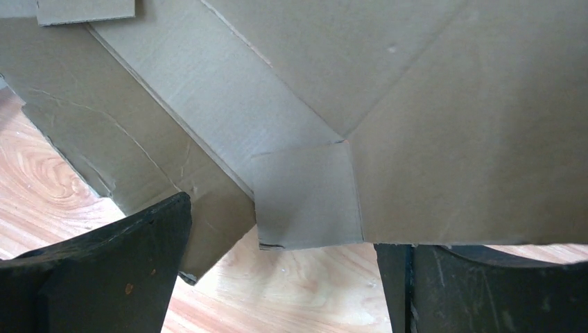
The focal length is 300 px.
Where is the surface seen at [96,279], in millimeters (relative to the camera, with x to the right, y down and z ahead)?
(-52, 30, 78)

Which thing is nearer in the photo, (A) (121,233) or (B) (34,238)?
(A) (121,233)

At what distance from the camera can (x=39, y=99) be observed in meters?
0.154

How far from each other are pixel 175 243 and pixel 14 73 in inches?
5.16

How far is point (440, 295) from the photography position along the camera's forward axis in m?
0.076

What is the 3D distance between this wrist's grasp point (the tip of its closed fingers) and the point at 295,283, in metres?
0.058

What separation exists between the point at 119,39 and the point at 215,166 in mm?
104

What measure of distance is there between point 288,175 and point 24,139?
18.1cm

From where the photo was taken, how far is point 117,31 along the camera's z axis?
0.602ft

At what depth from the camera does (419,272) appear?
0.295 ft

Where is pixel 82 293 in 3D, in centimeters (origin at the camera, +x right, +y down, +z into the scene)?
(-5.2, 3.2, 7.4)

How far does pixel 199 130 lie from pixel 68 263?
10.7 centimetres

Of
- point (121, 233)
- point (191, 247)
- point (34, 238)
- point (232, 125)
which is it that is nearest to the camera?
point (121, 233)

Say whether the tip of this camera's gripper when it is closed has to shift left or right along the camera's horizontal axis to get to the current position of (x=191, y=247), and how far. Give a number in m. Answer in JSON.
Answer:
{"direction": "left", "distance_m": 0.042}

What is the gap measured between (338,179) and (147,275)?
86 mm

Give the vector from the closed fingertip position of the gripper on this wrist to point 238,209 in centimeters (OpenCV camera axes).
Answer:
(-2.2, 0.6, 1.0)

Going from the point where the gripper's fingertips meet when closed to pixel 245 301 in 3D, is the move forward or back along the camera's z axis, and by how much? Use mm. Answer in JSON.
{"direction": "forward", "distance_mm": 27}

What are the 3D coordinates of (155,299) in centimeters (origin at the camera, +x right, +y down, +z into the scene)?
(-5.1, 5.1, 11.2)

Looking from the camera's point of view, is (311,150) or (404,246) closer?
(404,246)

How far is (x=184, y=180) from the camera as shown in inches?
6.07

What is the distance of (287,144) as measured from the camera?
151mm

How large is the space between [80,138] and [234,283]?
0.377ft

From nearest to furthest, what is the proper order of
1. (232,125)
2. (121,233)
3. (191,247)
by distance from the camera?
1. (121,233)
2. (191,247)
3. (232,125)

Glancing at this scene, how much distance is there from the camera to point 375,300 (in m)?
0.170

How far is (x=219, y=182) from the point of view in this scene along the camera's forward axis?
0.161 metres

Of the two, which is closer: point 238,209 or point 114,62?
point 238,209

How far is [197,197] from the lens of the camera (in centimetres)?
15.2
